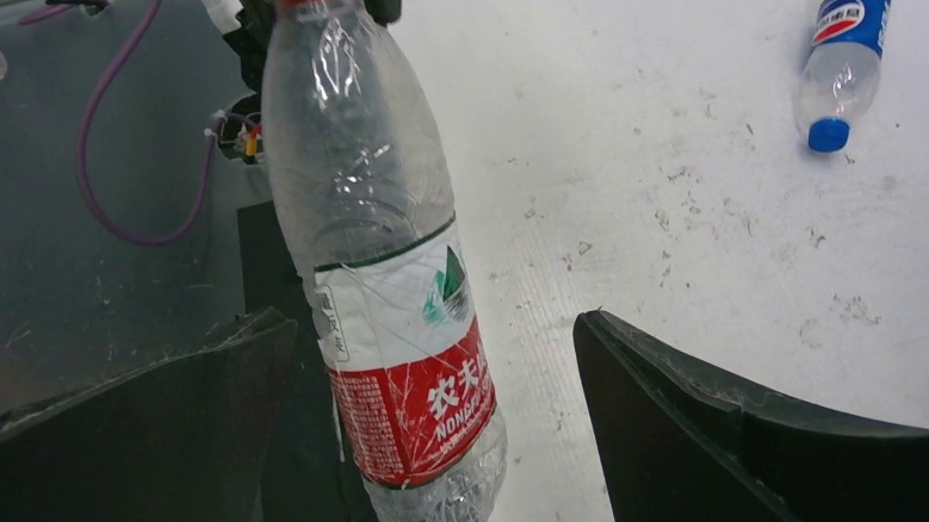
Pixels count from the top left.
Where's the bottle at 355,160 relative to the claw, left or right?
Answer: Left
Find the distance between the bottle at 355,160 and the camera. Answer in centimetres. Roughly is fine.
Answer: 15 cm
